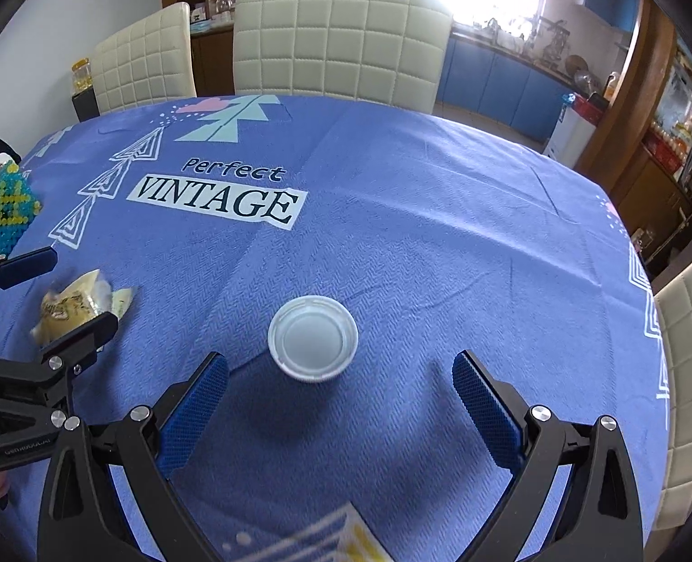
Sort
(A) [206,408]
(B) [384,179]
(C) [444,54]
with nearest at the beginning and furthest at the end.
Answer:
(A) [206,408] → (B) [384,179] → (C) [444,54]

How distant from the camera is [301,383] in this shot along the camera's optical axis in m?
0.122

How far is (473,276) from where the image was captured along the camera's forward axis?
160 mm

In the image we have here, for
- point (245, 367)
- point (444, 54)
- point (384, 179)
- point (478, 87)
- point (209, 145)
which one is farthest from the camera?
point (478, 87)

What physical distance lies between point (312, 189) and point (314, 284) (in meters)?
0.079

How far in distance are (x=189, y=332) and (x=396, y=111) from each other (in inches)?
12.06

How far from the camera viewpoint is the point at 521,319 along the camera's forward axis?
0.476ft

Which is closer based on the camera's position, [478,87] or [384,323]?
[384,323]

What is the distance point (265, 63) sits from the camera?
0.393 meters

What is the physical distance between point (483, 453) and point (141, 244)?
0.246 m

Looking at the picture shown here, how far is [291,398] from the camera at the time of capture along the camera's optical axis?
118 mm

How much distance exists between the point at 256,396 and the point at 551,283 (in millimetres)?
200

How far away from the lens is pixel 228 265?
0.154 m

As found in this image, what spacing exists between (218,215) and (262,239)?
0.043m

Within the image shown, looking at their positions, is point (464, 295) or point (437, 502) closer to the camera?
point (437, 502)

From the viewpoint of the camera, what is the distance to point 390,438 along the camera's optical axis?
110 mm

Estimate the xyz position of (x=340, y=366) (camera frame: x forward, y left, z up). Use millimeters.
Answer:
(118, 2, -37)

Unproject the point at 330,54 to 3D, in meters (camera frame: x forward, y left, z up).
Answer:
(0.366, 0.024, 0.392)

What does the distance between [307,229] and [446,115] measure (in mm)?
2564

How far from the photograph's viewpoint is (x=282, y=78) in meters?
0.416

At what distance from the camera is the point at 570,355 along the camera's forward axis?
13.2 cm

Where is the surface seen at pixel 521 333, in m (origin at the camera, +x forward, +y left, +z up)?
(0.140, -0.104, -0.031)

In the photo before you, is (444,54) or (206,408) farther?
(444,54)
